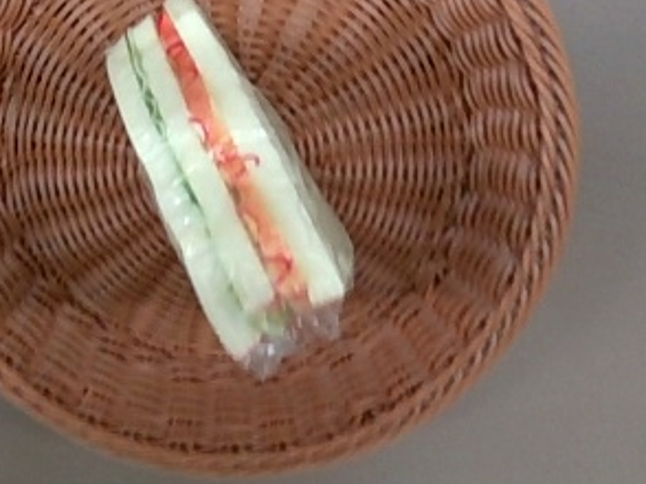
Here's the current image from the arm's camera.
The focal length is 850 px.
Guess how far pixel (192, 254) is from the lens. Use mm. 309
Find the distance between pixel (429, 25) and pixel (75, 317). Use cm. 22.0
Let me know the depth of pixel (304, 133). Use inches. 15.4
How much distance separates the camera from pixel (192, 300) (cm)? 41.6
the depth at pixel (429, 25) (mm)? 382
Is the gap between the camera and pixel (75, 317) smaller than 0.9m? Yes
